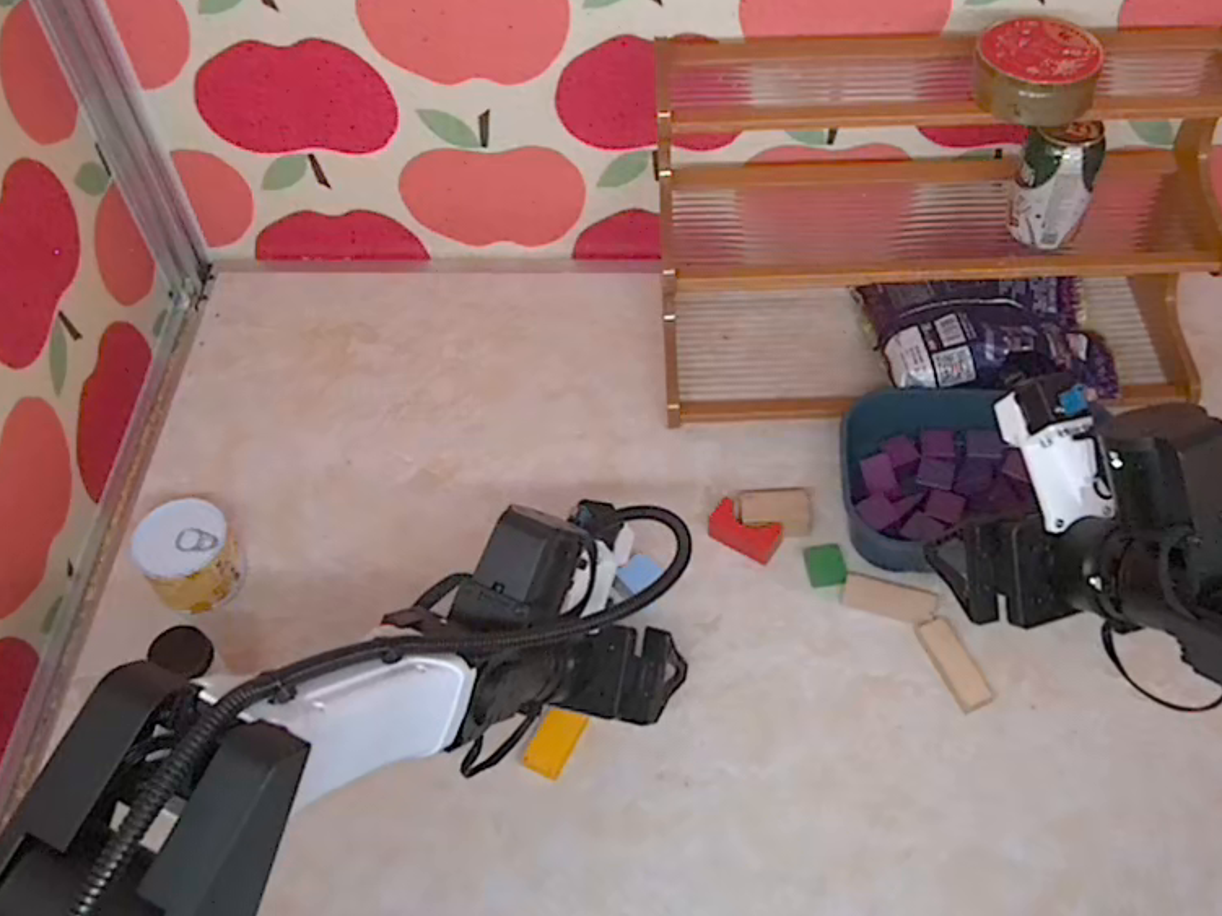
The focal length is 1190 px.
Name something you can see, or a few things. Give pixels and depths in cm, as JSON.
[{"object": "tan short block", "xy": [794, 508], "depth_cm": 102.8}, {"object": "purple snack bag", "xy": [929, 332], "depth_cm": 108.5}, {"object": "orange wooden shelf rack", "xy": [843, 213], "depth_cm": 121.8}, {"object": "small green white bottle", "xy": [1055, 171], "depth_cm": 95.9}, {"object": "tan wooden long block", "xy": [970, 690], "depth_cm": 93.5}]
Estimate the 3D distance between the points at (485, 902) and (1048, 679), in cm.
46.1
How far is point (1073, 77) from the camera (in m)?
0.899
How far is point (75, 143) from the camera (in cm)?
107.6
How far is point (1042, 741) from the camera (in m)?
0.915
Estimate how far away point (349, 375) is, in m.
1.151
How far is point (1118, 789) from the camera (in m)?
0.900
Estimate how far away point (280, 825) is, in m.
0.481
